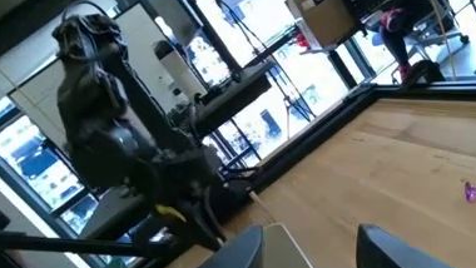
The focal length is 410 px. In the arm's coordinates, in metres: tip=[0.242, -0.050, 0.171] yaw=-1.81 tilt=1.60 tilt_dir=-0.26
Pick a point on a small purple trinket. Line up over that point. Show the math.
Small purple trinket: pixel (474, 192)
Where the gripper would land: below the picture
Error right in the picture ≈ 0.098 m
Error up in the picture ≈ 0.266 m
Picture right, in the arm's axes = (cos(yaw), sin(yaw)) = (cos(-1.81), sin(-1.81)) = (-0.237, -0.972)
Picture up, in the arm's axes = (-sin(yaw), cos(yaw)) = (0.972, -0.237)
Move = error right * picture right + error up * picture up = 0.098 * (-0.237, -0.972) + 0.266 * (0.972, -0.237) = (0.235, -0.158) m
Target = tip + move = (0.242, -0.050) + (0.235, -0.158) = (0.477, -0.208) m
Distance to move = sqrt(0.235^2 + (-0.158)^2) = 0.283 m
Lined up before moving (within 0.02 m)? 0.283 >= 0.02, so no
